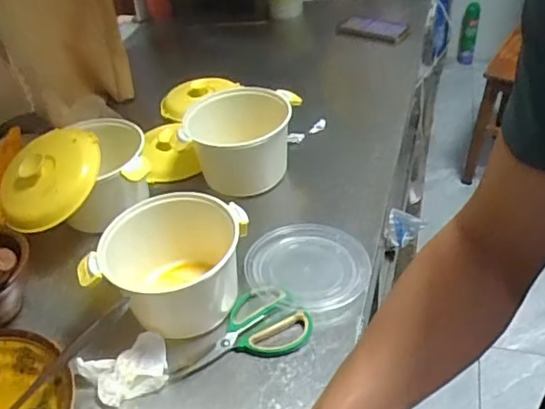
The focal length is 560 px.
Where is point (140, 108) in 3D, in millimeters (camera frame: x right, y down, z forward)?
(-294, -214, 1242)

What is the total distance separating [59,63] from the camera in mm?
1238

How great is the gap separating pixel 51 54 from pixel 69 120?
311mm

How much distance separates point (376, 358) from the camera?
38.1cm

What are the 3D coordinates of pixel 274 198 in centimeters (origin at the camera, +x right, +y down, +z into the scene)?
(0.4, -0.9, 93.1)

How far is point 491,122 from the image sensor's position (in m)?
1.910

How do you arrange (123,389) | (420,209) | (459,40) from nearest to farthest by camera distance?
(123,389)
(420,209)
(459,40)

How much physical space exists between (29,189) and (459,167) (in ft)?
5.695

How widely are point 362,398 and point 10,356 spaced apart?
46.4cm

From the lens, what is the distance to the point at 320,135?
1.042m

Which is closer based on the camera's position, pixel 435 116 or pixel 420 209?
pixel 420 209

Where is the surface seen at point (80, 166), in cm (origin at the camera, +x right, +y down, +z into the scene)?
(-28.8, -5.8, 83.3)

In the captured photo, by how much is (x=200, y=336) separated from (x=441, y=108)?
1871 mm

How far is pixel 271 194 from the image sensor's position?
0.925 metres

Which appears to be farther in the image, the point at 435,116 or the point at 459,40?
the point at 459,40

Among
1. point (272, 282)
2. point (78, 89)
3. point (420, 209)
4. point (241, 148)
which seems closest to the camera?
point (272, 282)

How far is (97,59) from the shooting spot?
1213 mm

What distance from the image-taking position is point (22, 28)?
3.781 ft

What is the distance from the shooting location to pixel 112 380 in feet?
2.156

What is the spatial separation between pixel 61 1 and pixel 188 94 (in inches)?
12.04

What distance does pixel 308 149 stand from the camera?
102.1 cm

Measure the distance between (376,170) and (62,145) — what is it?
51.2cm

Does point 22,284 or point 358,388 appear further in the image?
point 22,284
